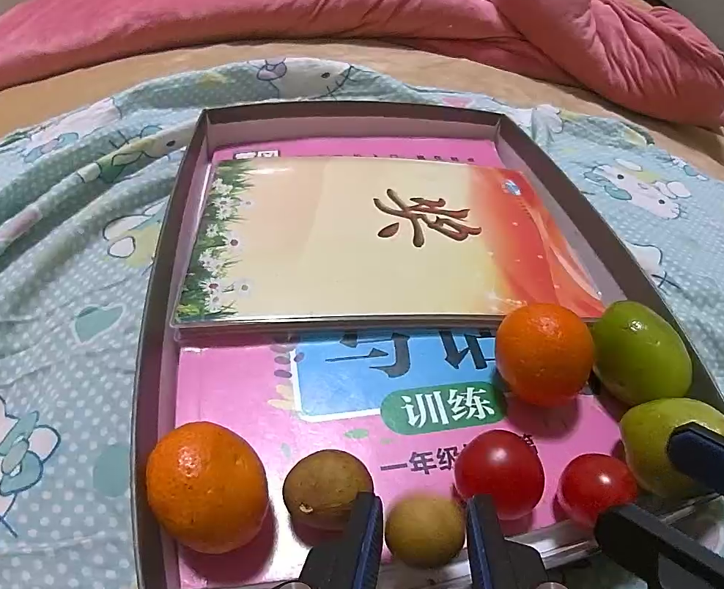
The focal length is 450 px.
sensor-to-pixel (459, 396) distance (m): 0.172
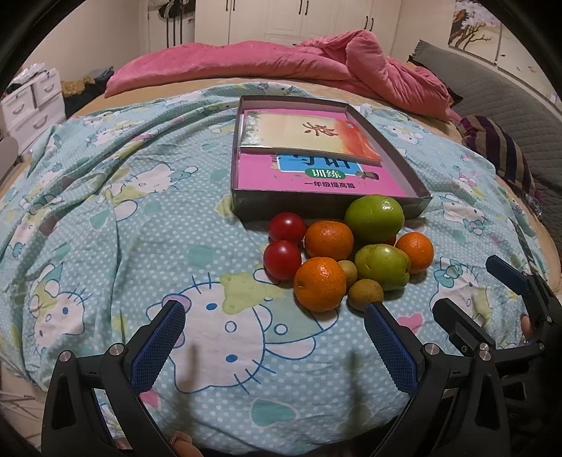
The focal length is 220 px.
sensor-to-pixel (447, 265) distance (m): 0.175
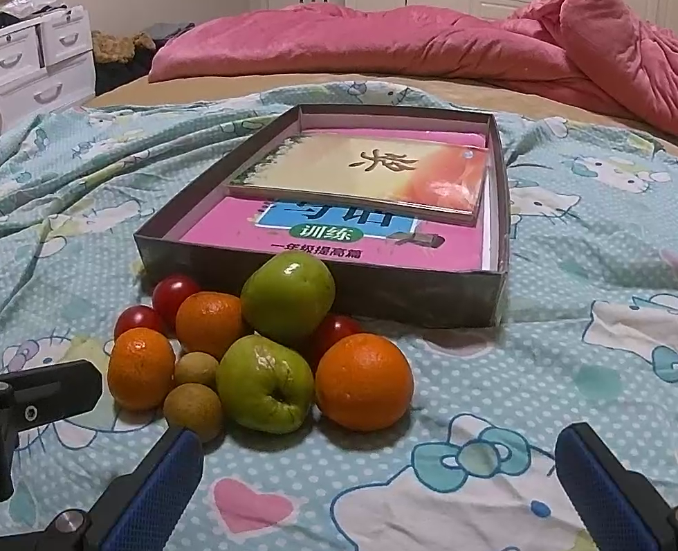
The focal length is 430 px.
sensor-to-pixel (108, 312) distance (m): 0.236
